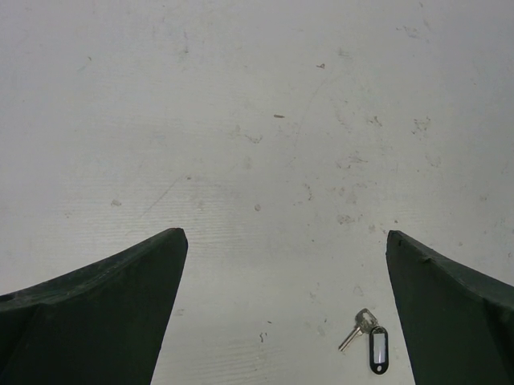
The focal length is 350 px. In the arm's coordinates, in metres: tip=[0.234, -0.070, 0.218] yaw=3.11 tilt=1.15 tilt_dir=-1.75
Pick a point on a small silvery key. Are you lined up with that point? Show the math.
Small silvery key: at (365, 321)
Where the gripper would land, going straight down: (228, 261)
Gap right in the picture ≈ 0.150 m
Gap up in the picture ≈ -0.060 m
Picture right, in the arm's axes = (cos(yaw), sin(yaw)) = (cos(3.11), sin(3.11)) = (-1.000, 0.032)
Picture up, in the arm's axes = (-sin(yaw), cos(yaw)) = (-0.032, -1.000)
Move = gap right · picture right + gap up · picture up = 0.150 · (-1.000, 0.032) + (-0.060) · (-0.032, -1.000) = (-0.148, 0.065) m
New position = tip + move = (0.234, -0.070) + (-0.148, 0.065) = (0.086, -0.005) m
Distance to move = √((-0.148)² + 0.065²) = 0.162 m
Lined up (within 0.02 m)? 0.162 ≥ 0.02, so no
